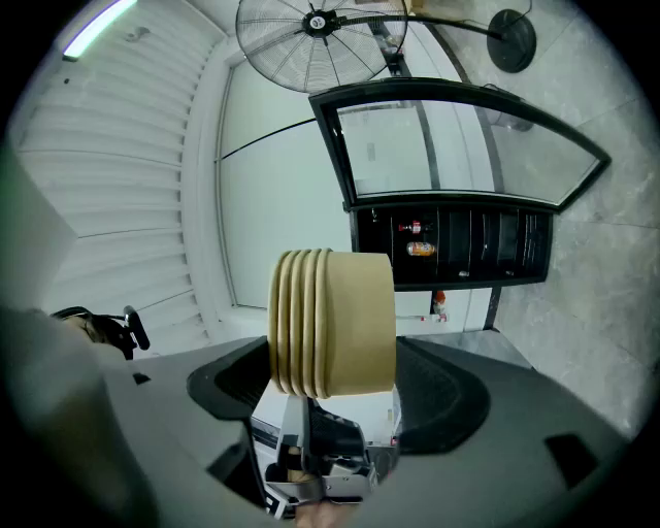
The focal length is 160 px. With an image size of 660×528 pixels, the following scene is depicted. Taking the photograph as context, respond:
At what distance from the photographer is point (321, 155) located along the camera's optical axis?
3.744 feet

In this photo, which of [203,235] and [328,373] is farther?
[203,235]

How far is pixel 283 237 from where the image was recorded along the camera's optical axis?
1390mm

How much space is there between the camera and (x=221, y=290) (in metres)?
1.616

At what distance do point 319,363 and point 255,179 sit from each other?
1714 millimetres

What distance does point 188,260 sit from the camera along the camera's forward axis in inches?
56.17

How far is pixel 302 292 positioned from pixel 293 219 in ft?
4.410

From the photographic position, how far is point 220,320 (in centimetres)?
162.2

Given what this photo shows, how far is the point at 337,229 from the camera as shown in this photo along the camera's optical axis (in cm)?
124.3

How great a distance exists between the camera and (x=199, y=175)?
1.280 metres

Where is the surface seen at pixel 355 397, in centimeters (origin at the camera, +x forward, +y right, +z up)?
(129.1, 23.8, -137.9)

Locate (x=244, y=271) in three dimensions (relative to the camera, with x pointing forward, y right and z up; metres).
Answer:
(1.606, -0.970, -0.101)

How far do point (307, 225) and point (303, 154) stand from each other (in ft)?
2.065

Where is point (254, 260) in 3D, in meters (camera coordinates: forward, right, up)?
(1.536, -0.815, 0.024)

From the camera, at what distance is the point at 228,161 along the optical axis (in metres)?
1.385

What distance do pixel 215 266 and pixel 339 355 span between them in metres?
2.001

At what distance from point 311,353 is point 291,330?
1.6 cm

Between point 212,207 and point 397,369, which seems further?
point 212,207

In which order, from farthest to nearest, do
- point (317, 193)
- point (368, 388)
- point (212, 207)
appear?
point (212, 207), point (317, 193), point (368, 388)

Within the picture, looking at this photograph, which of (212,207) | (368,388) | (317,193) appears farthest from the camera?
(212,207)

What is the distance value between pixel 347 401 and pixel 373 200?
6.223 feet

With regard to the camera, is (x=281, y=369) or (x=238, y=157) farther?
(x=238, y=157)

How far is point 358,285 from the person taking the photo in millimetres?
83
